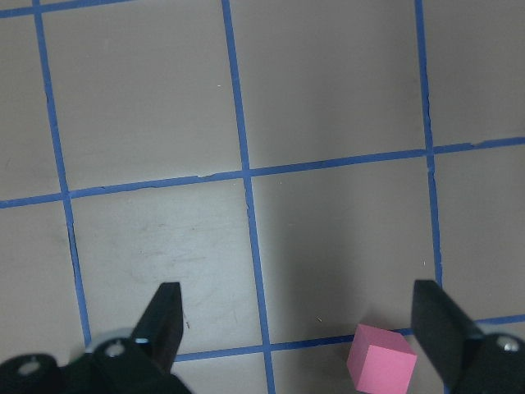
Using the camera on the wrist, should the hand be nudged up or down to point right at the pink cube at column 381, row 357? down
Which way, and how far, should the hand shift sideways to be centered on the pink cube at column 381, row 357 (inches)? 4.6 to the right
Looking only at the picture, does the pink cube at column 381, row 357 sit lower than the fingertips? yes
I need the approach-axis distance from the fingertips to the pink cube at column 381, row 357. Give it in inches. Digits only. 10.2
